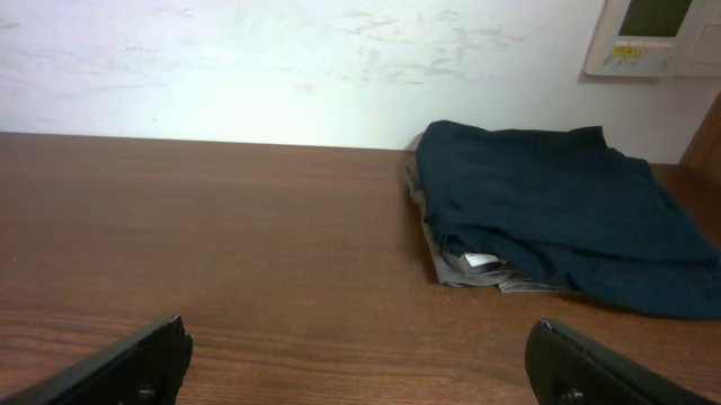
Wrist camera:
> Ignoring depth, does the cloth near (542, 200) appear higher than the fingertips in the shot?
yes
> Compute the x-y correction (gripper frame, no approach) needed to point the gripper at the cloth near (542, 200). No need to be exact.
right: 19 cm, down: 9 cm
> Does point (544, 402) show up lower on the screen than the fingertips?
yes
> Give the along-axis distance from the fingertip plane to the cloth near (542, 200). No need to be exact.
28 cm
